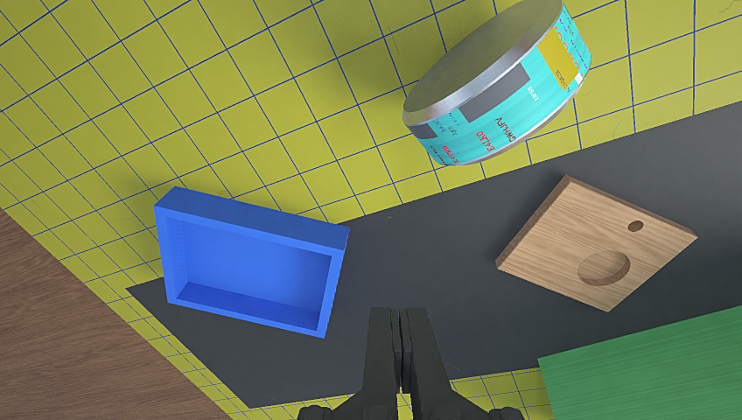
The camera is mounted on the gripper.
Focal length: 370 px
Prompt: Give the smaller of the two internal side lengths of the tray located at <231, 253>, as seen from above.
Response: around 9 cm

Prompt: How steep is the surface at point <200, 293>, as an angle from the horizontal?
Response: around 90 deg

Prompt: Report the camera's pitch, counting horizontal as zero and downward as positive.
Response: around 56 deg

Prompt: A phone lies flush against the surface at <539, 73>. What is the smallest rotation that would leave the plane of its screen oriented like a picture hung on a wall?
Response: around 64 deg

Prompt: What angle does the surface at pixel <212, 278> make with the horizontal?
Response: around 0 deg

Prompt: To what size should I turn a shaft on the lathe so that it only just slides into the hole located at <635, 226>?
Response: around 1 cm

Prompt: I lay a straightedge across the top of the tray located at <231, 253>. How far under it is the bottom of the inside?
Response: around 2 cm

